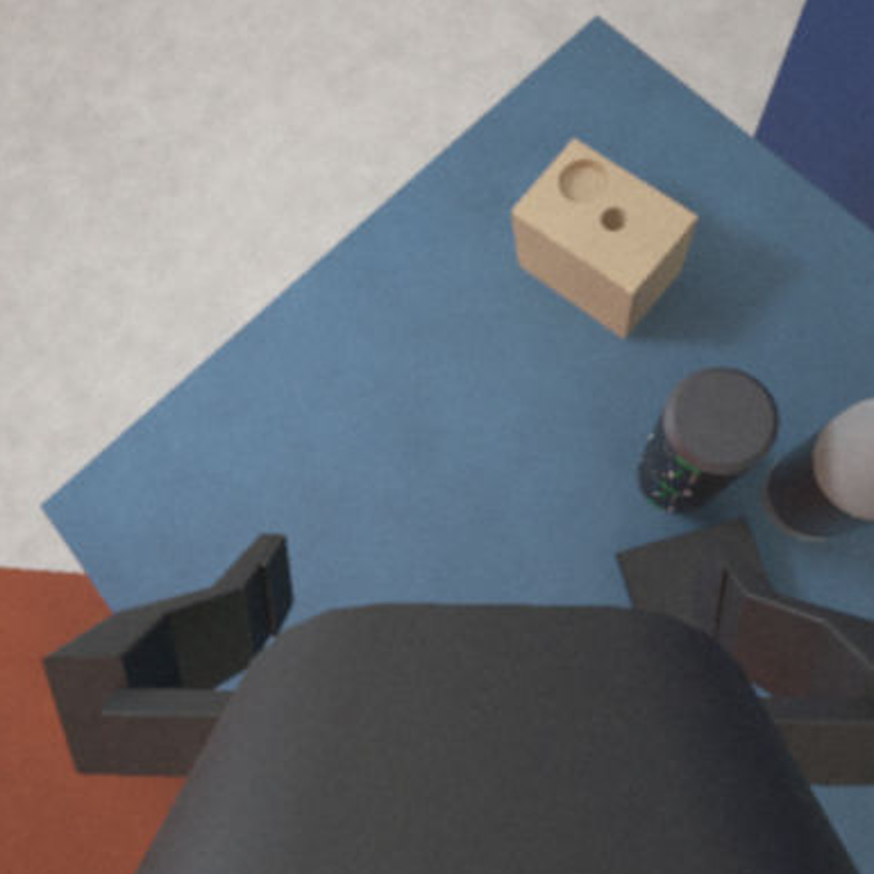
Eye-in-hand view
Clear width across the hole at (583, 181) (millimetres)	32
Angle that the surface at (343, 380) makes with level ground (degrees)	0
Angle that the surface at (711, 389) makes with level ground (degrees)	0
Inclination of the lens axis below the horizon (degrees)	70
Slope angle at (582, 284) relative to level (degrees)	90
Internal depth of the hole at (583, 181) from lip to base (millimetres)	8
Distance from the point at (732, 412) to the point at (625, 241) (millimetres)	154
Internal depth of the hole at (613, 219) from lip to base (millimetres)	20
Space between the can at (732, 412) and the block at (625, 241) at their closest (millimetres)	78
